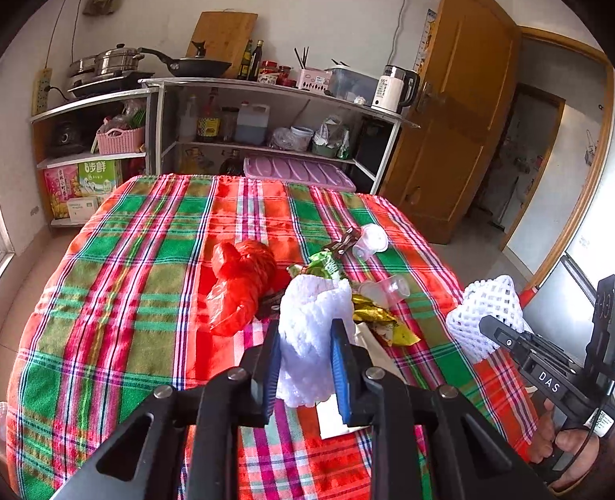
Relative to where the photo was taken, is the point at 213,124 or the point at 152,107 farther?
the point at 213,124

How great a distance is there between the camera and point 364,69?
112.7cm

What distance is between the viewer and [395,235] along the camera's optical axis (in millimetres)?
419

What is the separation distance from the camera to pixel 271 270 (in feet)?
0.72

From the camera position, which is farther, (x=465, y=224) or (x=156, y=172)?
(x=465, y=224)

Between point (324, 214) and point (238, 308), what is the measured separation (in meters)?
0.28

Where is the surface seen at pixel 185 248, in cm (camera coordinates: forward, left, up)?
(26.6, 14.5, 0.4)

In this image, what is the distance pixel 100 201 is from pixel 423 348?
1322 mm

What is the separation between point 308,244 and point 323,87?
964 mm

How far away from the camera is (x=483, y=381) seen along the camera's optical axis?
7.84 inches

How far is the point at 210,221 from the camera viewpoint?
0.32 meters

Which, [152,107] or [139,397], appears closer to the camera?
[139,397]

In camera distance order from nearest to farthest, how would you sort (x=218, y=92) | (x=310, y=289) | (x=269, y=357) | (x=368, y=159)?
(x=269, y=357)
(x=310, y=289)
(x=218, y=92)
(x=368, y=159)

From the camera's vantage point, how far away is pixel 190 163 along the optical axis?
3.772 feet

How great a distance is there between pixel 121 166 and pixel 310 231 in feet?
3.35

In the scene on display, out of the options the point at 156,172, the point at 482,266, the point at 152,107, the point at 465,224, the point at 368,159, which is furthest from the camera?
the point at 465,224

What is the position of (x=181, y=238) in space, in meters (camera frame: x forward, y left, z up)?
(0.281, 0.160, 0.016)

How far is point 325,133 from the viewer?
1146 mm

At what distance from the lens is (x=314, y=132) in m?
1.24

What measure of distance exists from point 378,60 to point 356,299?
1.54 meters

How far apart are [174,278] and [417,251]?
36.6 cm

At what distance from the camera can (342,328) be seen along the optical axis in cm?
10.6

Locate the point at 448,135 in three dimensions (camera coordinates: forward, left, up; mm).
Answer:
(1119, -801, 665)
